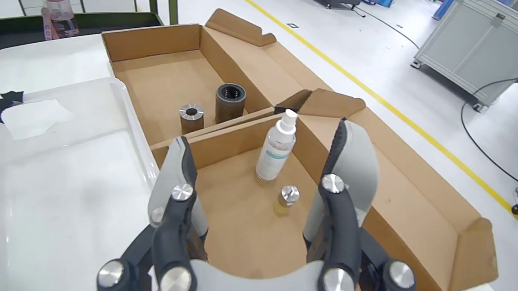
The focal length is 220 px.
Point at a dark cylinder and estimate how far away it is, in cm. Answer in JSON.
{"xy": [225, 112], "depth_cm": 37.5}
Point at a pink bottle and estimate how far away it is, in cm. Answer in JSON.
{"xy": [57, 4], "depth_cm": 66.1}
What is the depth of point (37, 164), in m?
0.30
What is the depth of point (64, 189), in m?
0.29
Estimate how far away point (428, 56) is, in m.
2.29
